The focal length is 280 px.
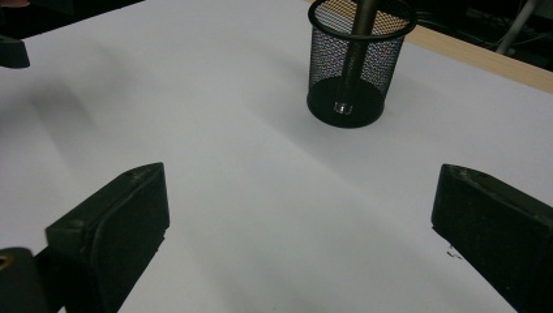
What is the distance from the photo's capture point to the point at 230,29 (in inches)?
16.92

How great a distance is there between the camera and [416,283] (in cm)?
19.1

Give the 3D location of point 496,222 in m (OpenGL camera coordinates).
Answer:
(0.056, -0.017, -0.071)

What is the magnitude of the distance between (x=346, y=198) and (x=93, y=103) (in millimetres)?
302

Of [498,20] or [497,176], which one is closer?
[497,176]

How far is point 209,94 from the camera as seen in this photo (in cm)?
32.9

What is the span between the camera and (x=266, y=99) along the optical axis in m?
0.32

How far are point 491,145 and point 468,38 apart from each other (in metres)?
1.63

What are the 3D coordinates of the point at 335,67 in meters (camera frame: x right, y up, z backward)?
(0.051, 0.075, -0.240)

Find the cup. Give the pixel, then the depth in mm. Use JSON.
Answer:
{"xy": [360, 61], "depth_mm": 228}

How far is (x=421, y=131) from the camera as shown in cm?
28.0

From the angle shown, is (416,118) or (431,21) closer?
(416,118)

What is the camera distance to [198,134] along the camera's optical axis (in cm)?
28.9

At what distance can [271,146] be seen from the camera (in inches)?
10.81

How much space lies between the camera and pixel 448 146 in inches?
10.45

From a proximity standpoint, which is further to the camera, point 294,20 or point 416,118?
point 294,20

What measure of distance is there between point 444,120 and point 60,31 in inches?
21.87

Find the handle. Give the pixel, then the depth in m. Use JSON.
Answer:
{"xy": [361, 20], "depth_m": 0.237}

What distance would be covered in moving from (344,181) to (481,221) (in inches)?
6.72
